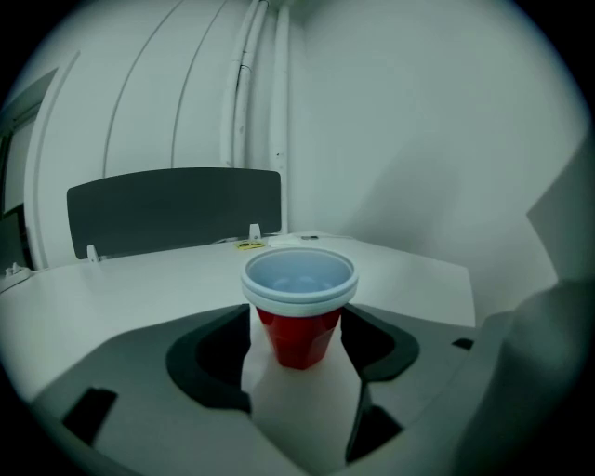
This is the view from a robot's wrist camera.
Range to the surface at <378, 279>? No need to be exact. approximately 220 mm
What's the range from the camera to the surface at <244, 184>? No need to be exact. approximately 445 mm
Which is closer to where the photo was taken from, the surface at <288, 133> or the surface at <206, 232>? the surface at <206, 232>
Find the distance between the surface at <258, 224> and the surface at <282, 122>. No need to be exact. approximately 464 mm
Roughly how far is the surface at <288, 133> from the surface at <206, 232> in the actual scene? No need to be exact. approximately 625 mm
